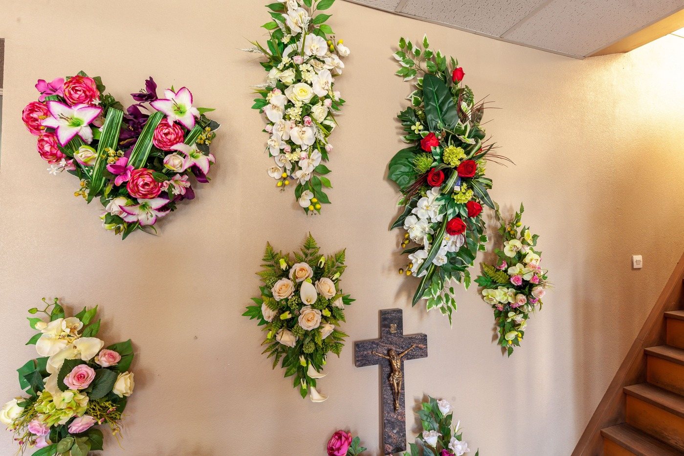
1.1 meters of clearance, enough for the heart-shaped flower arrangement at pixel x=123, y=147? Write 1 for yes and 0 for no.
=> 1
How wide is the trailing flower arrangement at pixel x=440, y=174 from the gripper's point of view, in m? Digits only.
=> 0.371
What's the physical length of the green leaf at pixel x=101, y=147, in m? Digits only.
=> 0.232
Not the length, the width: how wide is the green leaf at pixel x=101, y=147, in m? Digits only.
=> 0.043
